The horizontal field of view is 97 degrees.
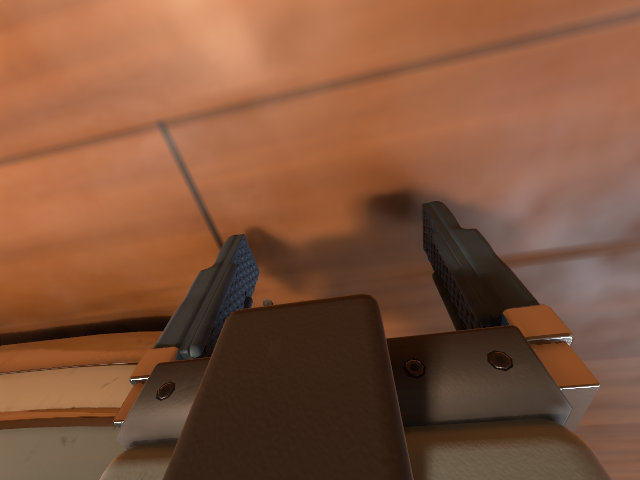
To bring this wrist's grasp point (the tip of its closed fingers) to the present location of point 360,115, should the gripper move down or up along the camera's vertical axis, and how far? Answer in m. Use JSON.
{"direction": "up", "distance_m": 0.059}

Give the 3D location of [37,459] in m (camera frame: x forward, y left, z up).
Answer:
(0.140, 0.139, -0.108)

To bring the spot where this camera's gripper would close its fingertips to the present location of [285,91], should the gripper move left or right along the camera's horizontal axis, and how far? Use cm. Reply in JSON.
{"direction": "left", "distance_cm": 2.3}

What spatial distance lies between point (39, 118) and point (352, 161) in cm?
15.6

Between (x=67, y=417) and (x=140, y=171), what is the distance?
0.14 m

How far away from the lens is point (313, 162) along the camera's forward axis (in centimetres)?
14.8

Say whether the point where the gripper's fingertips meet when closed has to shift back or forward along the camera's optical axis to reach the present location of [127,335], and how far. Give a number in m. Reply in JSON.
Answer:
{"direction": "forward", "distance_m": 0.039}

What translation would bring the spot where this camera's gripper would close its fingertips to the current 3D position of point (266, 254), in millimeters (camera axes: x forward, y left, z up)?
(25, 42, -9)

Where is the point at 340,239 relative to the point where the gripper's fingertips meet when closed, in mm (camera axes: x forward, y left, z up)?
(16, -5, 0)

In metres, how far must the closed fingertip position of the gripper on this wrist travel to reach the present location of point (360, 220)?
0.02

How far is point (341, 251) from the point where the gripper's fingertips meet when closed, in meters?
0.02

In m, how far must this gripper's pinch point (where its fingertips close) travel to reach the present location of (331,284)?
0.05

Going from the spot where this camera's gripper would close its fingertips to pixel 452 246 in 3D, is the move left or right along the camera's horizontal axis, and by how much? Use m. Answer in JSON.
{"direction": "right", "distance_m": 0.044}

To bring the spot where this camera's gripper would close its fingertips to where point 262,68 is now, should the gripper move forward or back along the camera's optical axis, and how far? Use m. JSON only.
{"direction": "back", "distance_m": 0.033}

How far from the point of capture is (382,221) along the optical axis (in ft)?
0.55

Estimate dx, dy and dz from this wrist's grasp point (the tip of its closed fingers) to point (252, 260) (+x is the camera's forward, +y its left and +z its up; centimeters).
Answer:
(0.3, 4.6, -1.1)

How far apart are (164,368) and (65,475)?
0.12 meters

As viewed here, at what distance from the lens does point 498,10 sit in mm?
111

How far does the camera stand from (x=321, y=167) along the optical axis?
0.489 feet

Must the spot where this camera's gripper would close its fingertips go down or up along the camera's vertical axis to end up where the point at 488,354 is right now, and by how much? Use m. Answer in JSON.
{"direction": "down", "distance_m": 0.025}
